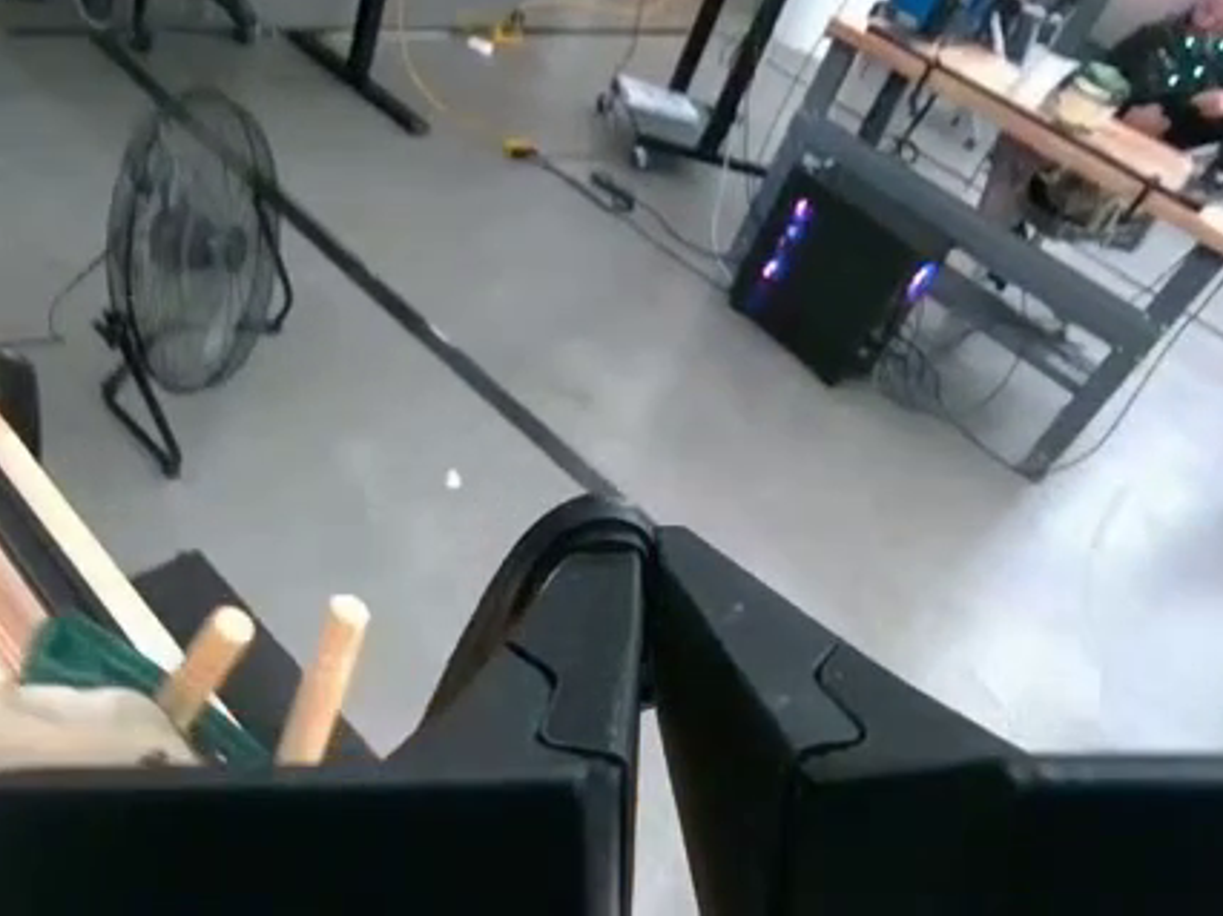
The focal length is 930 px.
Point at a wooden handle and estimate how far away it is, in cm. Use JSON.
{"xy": [225, 633], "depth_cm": 34.4}
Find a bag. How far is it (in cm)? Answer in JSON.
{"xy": [67, 719], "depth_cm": 33.9}
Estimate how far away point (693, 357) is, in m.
2.666
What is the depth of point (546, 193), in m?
3.169
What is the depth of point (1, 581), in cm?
51.9
